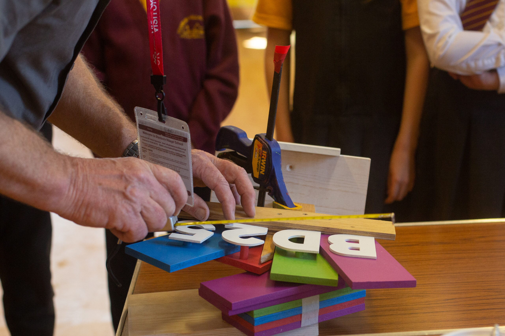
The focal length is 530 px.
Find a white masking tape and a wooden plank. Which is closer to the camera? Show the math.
White masking tape: pixel (310, 310), depth ≈ 59.5 cm
Wooden plank: pixel (308, 224), depth ≈ 68.3 cm
Compare the depths: 59.5 < 68.3
Answer: white masking tape
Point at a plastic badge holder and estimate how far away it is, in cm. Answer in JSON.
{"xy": [166, 144], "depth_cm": 61.8}
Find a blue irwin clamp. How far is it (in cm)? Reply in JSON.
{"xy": [256, 161], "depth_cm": 74.6}
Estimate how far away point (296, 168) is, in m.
0.90
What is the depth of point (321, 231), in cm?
68.0
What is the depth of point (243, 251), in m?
0.63
